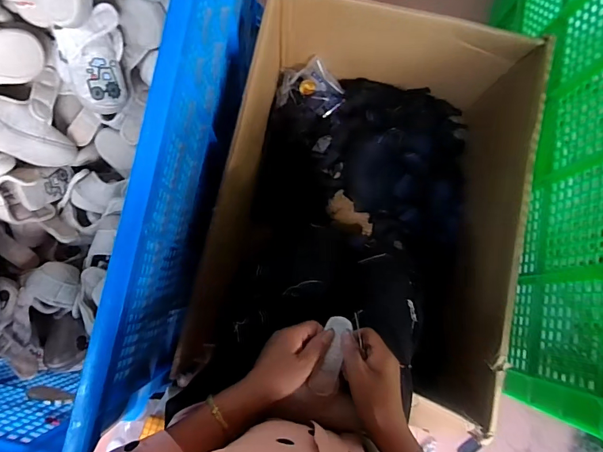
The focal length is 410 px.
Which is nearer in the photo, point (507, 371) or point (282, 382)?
point (282, 382)

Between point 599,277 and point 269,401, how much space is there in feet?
1.453

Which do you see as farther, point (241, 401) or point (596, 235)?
point (596, 235)

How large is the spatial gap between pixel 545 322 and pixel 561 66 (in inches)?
16.46

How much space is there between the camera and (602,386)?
1.719 feet

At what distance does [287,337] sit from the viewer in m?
0.474

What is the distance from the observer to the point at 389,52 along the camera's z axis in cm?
91.6

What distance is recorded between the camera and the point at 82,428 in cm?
35.6

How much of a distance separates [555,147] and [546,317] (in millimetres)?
268

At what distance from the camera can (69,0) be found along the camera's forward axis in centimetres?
49.4

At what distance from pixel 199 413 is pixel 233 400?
3.8cm

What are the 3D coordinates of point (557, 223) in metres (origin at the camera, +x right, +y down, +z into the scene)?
(0.386, 0.000, 0.662)

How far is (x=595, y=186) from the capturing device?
59.5 cm

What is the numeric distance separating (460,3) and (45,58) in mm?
1073

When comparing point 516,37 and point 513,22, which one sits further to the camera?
point 513,22

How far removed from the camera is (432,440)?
0.897 meters

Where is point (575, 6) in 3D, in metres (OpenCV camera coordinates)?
(0.434, -0.348, 0.726)

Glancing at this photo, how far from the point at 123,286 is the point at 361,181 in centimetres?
66.8

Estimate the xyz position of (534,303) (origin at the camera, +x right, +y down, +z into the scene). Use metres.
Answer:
(0.366, 0.125, 0.675)

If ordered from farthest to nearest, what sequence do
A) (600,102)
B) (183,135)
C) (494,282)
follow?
(494,282) → (600,102) → (183,135)

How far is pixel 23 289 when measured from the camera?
0.585m

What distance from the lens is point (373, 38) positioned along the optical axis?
892mm

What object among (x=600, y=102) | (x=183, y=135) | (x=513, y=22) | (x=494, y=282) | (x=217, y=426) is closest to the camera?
(x=217, y=426)
